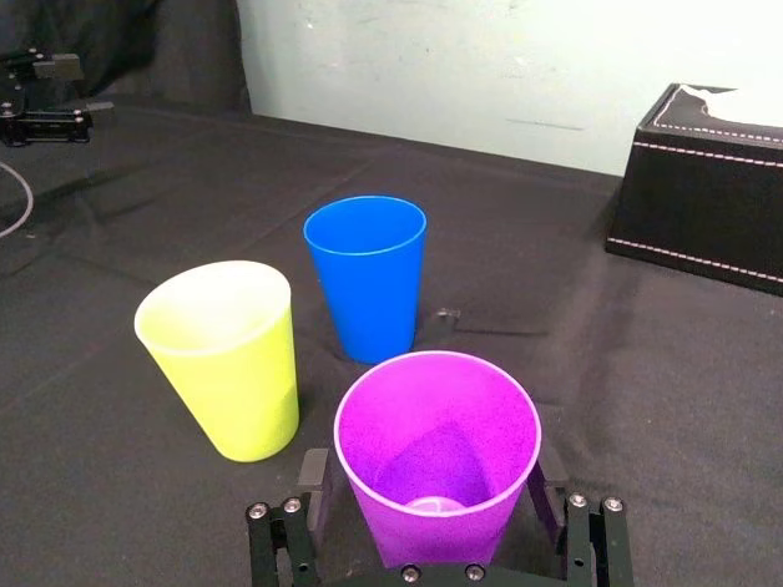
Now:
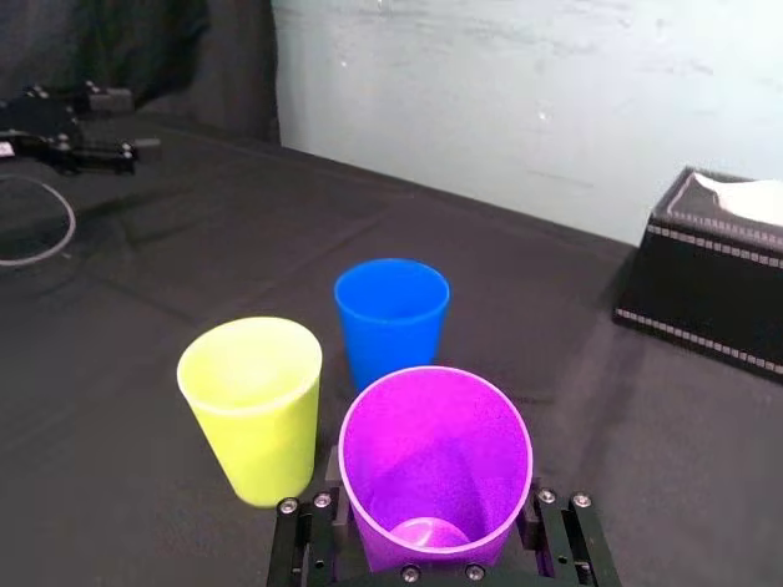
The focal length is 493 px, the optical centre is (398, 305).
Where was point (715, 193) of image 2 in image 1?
[703, 102]
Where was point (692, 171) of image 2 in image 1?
[678, 85]
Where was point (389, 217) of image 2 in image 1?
[366, 171]
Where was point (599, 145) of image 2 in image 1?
[580, 84]
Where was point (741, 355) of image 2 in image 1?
[741, 271]
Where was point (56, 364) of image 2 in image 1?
[23, 342]
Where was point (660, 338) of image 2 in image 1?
[655, 263]
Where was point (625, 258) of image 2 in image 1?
[612, 190]
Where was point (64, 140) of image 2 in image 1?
[7, 107]
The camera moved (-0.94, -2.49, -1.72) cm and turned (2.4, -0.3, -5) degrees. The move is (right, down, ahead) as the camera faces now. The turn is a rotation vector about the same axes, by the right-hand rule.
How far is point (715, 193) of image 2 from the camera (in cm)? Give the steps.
Same point in image 1: (703, 102)
Lens distortion: small
Without the rotation = (703, 102) rotated by (-2.4, 0.3, 5) degrees = (717, 152)
Disparity in y = 152 - 193 = -41 px
Pixels from centre = 152 - 305 = -153 px
Depth = (focal length * move down - pixels from centre * move ahead) / disparity = (493 * (-2.49) - (-153) * (-1.72)) / (-41) = (-1227.57 - 263.16) / (-41) = -1490.73 / (-41) = 36.4 cm
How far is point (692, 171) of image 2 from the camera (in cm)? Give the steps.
Same point in image 1: (678, 85)
Lens distortion: small
Without the rotation = (678, 85) rotated by (-2.4, 0.3, 5) degrees = (694, 133)
Disparity in y = 133 - 171 = -38 px
Pixels from centre = 133 - 305 = -172 px
Depth = (focal length * move down - pixels from centre * move ahead) / disparity = (493 * (-2.49) - (-172) * (-1.72)) / (-38) = (-1227.57 - 295.84) / (-38) = -1523.41 / (-38) = 40.1 cm
